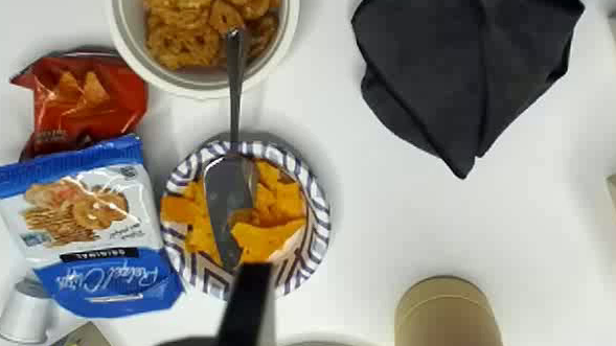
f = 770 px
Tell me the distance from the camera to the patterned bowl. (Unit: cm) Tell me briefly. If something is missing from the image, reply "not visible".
Roughly 66.3 cm.
